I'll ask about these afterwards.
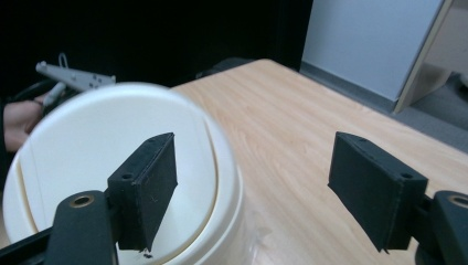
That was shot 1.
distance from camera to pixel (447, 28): 1.101 m
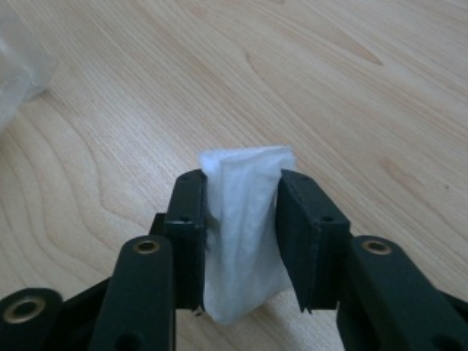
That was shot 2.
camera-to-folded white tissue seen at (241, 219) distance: 0.093 m
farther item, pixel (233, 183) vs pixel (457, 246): Pixel (457, 246)
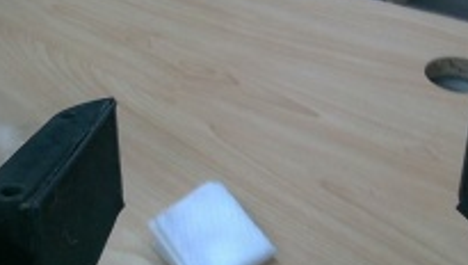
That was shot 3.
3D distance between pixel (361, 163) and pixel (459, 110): 0.091 m
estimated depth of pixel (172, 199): 0.300 m
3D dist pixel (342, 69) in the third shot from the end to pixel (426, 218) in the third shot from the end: 1.741 m
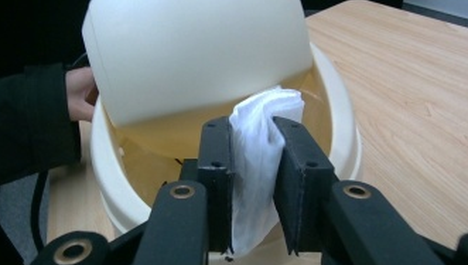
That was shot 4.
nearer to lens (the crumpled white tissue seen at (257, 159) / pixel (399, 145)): The crumpled white tissue seen at (257, 159)
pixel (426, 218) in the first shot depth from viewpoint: 0.062 m
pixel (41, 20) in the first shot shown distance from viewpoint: 0.838 m
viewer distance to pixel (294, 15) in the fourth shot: 0.123 m
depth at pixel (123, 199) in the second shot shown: 0.136 m
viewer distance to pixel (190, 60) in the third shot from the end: 0.176 m
